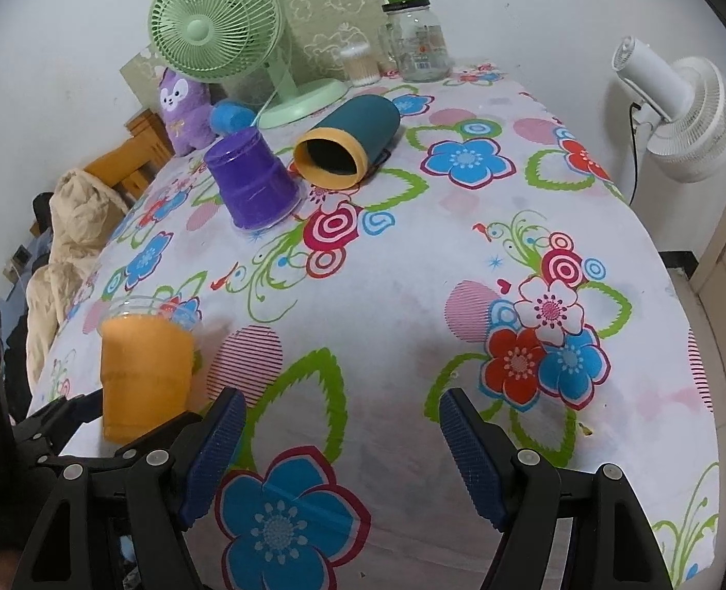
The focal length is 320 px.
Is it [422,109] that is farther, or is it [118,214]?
[118,214]

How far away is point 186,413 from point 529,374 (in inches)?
6.76

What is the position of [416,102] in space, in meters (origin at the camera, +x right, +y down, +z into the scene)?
(0.074, -0.253, 0.358)

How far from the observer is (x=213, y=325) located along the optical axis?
0.216 m

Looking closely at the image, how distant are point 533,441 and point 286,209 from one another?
24.7cm

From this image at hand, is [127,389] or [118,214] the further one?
[118,214]

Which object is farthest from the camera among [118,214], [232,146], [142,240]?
[118,214]

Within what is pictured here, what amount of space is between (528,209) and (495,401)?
0.137m

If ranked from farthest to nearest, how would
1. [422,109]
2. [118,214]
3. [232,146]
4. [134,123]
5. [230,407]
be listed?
1. [118,214]
2. [134,123]
3. [422,109]
4. [232,146]
5. [230,407]

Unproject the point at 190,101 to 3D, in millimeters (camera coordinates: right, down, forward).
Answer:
(-333, -390, 475)

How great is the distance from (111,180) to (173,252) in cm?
68.1

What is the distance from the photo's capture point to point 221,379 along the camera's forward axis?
184 millimetres

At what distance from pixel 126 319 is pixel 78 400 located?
0.089m

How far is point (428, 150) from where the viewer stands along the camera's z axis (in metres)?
0.272

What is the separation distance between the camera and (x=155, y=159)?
62.0 cm

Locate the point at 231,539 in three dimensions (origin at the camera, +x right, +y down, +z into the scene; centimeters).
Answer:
(-6.7, 12.8, 11.9)

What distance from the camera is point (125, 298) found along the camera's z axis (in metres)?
0.291

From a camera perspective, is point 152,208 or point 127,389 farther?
point 152,208

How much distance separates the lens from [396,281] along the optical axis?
0.191 m

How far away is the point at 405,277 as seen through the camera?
0.625 ft

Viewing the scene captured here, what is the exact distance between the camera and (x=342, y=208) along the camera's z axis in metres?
0.250

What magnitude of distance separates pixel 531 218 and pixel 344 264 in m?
0.133

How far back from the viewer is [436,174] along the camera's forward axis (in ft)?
0.802
